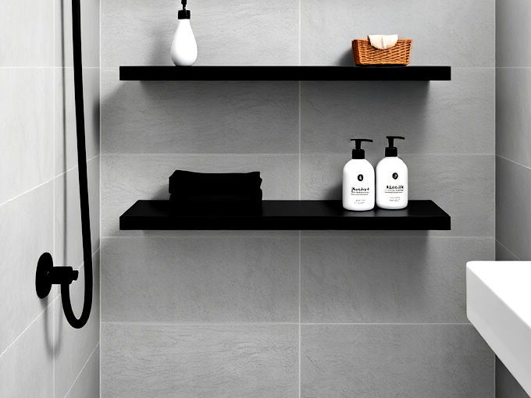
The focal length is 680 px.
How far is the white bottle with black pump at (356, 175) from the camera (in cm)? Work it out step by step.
Endpoints: (358, 138), (358, 212)
Actual size ≈ 20.7 cm
Size in the image = 212 - 138 = 74 px
Depth = focal length * actual size / size in the image = 680 * 20.7 / 74 = 190.2 cm
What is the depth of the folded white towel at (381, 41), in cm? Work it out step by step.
Endpoints: (368, 39), (398, 39)
Actual size ≈ 8.4 cm
Size in the image = 398 - 368 = 30 px
Depth = focal length * actual size / size in the image = 680 * 8.4 / 30 = 190.4 cm
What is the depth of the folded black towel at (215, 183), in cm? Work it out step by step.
Endpoints: (168, 183), (261, 183)
Actual size ≈ 26.0 cm
Size in the image = 261 - 168 = 93 px
Depth = focal length * actual size / size in the image = 680 * 26.0 / 93 = 190.1 cm
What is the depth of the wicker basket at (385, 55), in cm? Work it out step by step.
Endpoints: (352, 52), (410, 52)
Actual size ≈ 16.3 cm
Size in the image = 410 - 352 = 58 px
Depth = focal length * actual size / size in the image = 680 * 16.3 / 58 = 191.1 cm
